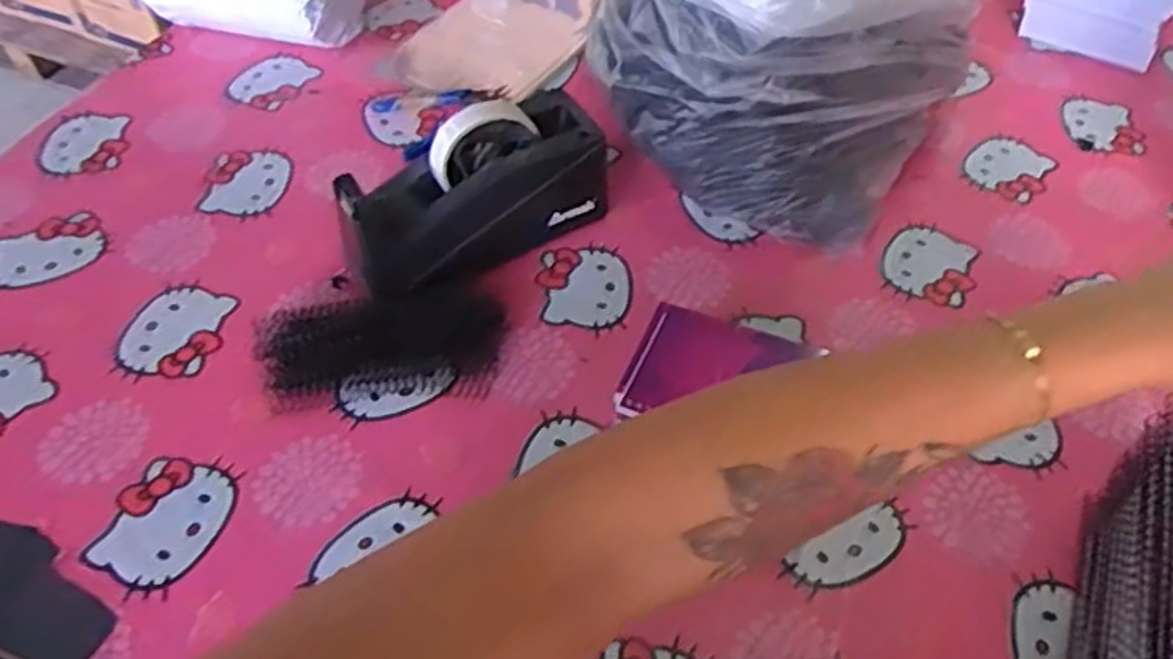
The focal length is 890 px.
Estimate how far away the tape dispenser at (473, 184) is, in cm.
68.0
